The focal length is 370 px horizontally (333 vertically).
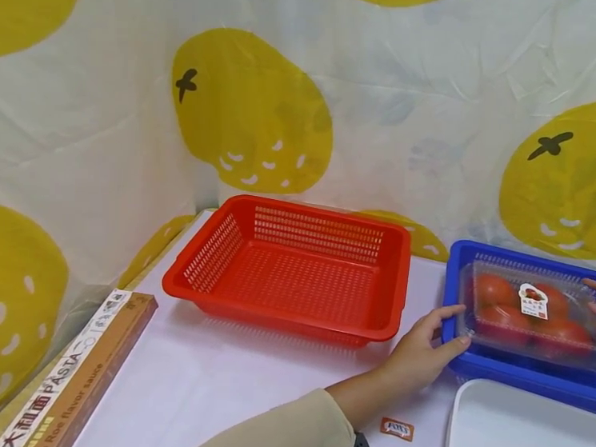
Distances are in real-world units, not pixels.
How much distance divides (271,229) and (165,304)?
23.9cm

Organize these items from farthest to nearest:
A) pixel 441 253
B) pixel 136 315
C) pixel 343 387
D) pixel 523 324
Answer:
pixel 441 253 > pixel 136 315 > pixel 523 324 > pixel 343 387

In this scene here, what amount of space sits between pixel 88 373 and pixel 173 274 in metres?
0.171

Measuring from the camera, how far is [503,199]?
589 millimetres

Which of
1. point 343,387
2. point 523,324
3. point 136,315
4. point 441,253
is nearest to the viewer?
point 343,387

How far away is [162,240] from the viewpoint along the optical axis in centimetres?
74.2

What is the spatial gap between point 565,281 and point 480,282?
15.4cm

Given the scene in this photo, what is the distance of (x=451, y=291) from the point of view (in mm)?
557

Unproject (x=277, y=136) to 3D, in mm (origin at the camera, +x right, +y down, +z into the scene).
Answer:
(-35, -173, 683)

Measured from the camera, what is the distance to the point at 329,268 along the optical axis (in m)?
0.724

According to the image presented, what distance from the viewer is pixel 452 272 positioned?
23.00 inches

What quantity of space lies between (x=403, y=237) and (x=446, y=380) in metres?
0.263

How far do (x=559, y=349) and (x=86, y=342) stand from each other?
26.79 inches

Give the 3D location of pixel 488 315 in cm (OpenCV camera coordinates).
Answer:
(29.7, 15.9, 55.1)

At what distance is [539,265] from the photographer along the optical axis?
614 millimetres

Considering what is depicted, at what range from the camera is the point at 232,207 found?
71.8cm

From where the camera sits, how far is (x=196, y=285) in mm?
633

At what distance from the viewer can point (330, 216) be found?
0.705 metres

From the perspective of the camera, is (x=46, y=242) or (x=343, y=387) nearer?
(x=343, y=387)

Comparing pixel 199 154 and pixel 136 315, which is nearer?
pixel 136 315

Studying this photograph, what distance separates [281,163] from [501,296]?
0.467 meters

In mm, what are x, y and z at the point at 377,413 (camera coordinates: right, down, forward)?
(95, 253, 438)
